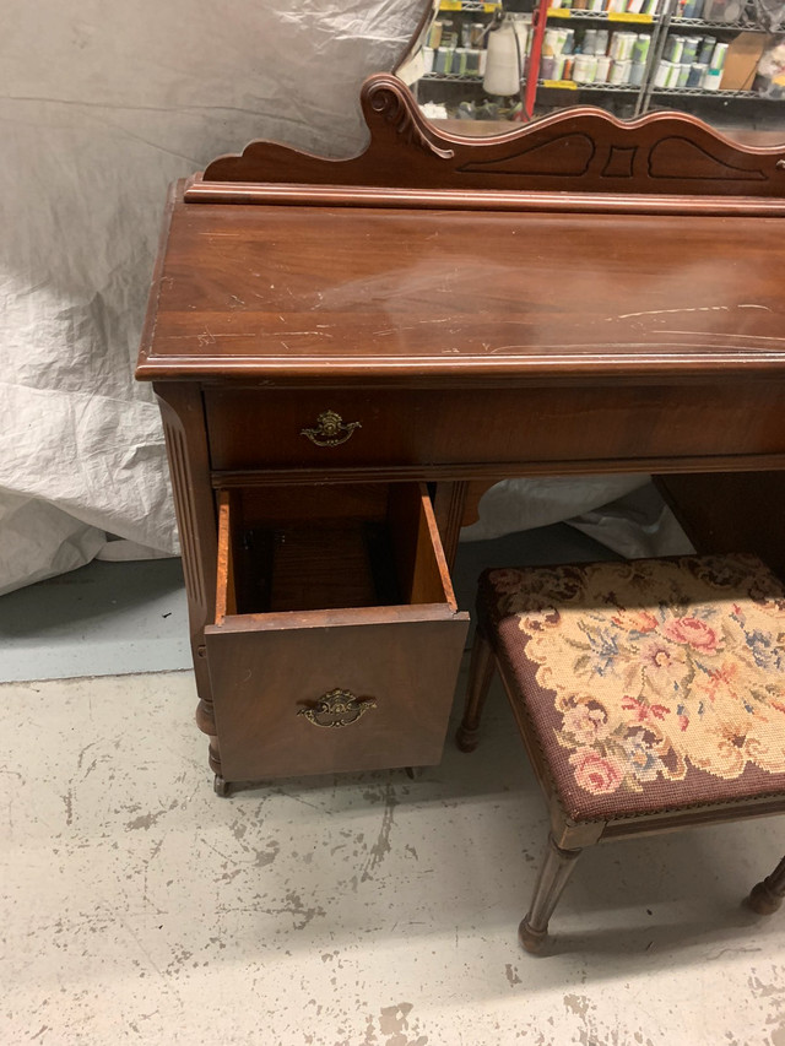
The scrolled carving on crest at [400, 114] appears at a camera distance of 1.57 m.
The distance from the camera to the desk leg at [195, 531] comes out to 1.50 m.
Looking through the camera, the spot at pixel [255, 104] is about 1.67 m away.
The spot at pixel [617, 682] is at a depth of 1.53 m.
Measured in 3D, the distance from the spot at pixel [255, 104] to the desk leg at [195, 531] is 0.74 m.
